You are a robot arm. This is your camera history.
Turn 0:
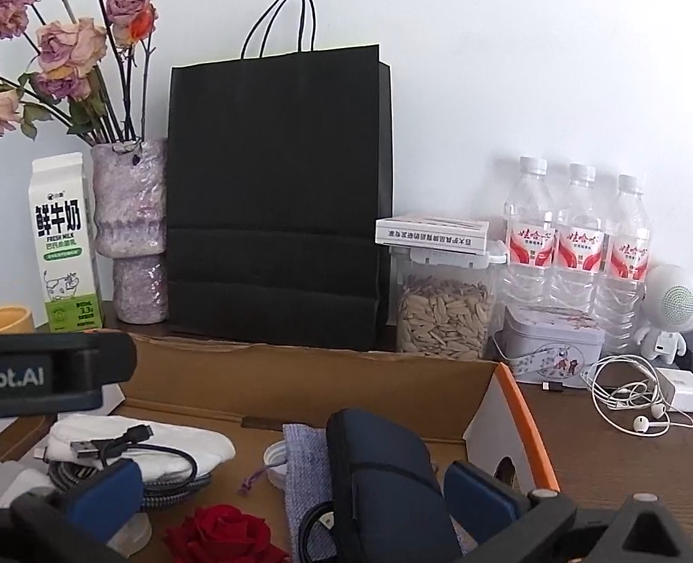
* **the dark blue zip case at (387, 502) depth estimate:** 0.204 meters
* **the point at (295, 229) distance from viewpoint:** 0.492 meters
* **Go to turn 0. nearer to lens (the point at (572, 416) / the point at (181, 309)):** the point at (572, 416)
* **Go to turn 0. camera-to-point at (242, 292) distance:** 0.520 meters
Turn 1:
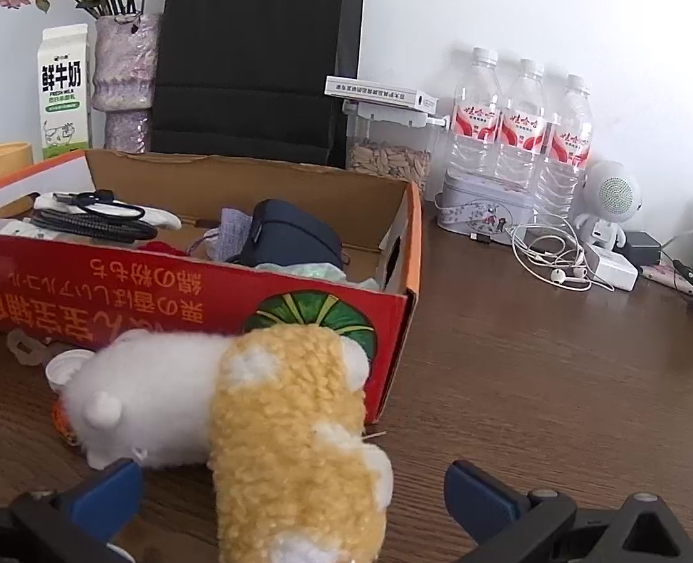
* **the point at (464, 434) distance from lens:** 0.221 meters
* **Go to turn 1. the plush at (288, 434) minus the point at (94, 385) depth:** -0.020 meters
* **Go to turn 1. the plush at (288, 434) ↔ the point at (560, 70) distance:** 0.613 meters
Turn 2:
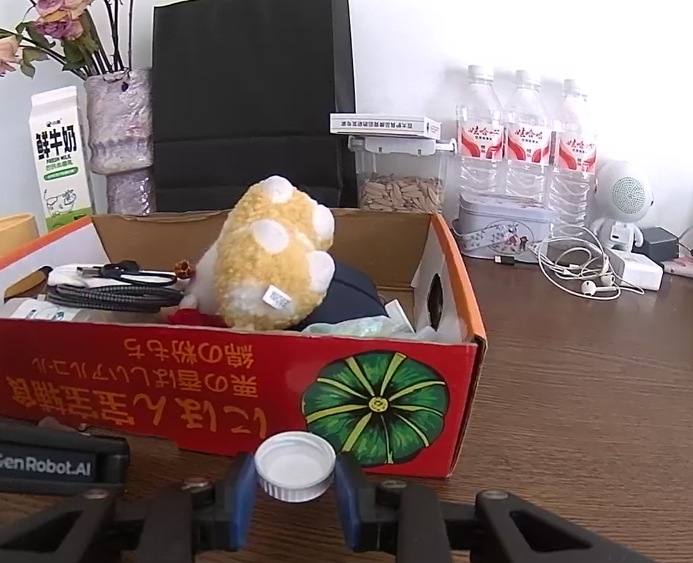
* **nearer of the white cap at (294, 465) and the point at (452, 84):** the white cap at (294, 465)
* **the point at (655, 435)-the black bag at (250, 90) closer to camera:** the point at (655, 435)
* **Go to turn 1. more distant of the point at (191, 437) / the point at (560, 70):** the point at (560, 70)
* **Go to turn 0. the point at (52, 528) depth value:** 0.060 meters
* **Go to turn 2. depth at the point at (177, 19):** 0.514 meters
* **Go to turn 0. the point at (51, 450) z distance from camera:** 0.196 meters
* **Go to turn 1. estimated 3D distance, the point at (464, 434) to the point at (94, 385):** 0.173 meters
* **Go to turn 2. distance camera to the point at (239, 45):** 0.512 meters
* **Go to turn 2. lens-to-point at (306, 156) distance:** 0.535 meters
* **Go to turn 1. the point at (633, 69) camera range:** 0.506 meters
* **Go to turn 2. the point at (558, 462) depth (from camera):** 0.205 meters
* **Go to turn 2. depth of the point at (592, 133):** 0.519 meters
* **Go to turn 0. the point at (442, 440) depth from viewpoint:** 0.334 meters
